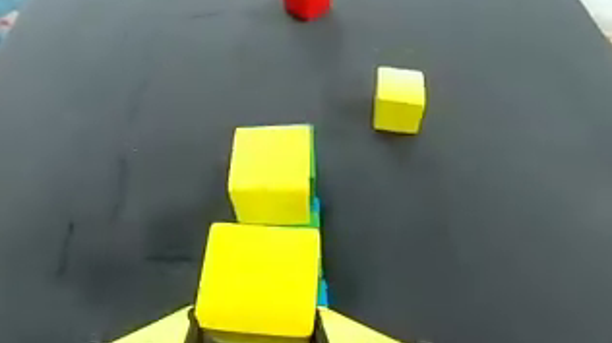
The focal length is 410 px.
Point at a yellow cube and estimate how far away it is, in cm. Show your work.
Position in the image: (260, 270)
Opposite edges: (199, 279), (317, 291)
Size in the image = √((317 − 199)² + (291 − 279)²) = 119 px
Real size ≈ 3.2 cm
Distance = focal length × real size / size in the image = 410 × 3.2 / 119 = 11.0 cm
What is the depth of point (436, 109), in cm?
27.3
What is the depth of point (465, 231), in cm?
21.9
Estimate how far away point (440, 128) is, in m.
0.264
